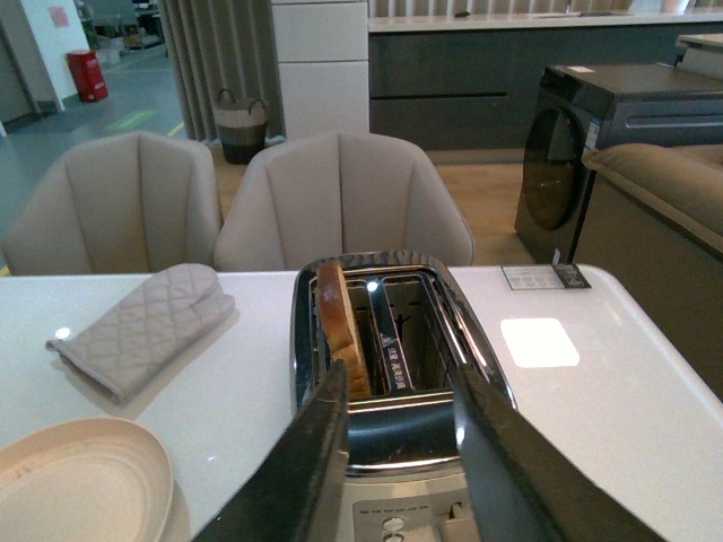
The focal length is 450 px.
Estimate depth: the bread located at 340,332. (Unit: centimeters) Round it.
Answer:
32
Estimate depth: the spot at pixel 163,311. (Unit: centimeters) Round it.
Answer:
66
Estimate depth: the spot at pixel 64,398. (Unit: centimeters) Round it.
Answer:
55
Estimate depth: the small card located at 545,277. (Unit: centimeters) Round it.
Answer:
77
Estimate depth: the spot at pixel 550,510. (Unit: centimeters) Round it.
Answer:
6
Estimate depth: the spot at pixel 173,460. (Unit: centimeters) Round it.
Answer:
48
